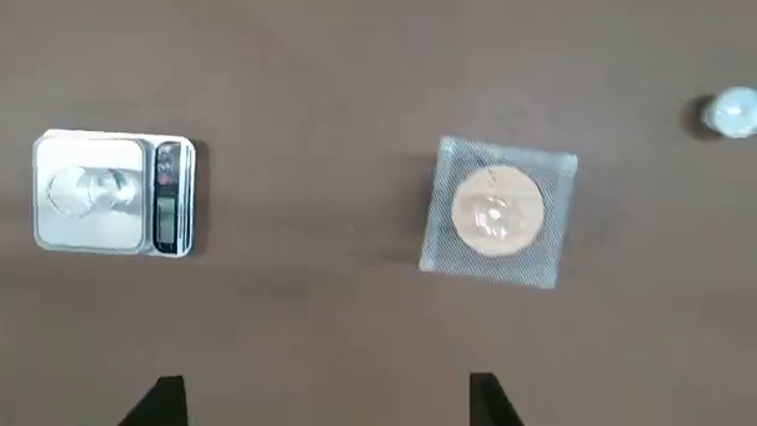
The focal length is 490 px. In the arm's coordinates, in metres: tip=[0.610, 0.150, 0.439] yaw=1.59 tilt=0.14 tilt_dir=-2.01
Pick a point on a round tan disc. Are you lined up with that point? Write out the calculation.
Round tan disc: at (497, 206)
Spot straight below the gripper: (398, 233)
Error right in the picture ≈ 0.097 m
Error up in the picture ≈ 0.039 m
Picture right, in the arm's axes = (cos(yaw), sin(yaw)) = (cos(1.59), sin(1.59)) = (-0.019, 1.000)
Picture up, in the arm's axes = (-sin(yaw), cos(yaw)) = (-1.000, -0.019)
Move = error right × picture right + error up × picture up = 0.097 × (-0.019, 1.000) + 0.039 × (-1.000, -0.019) = (-0.041, 0.096) m
New position = tip + move = (0.610, 0.150) + (-0.041, 0.096) = (0.569, 0.246) m
Distance to move = √((-0.041)² + 0.096²) = 0.104 m
Lined up (within 0.02 m)? 0.104 ≥ 0.02, so no
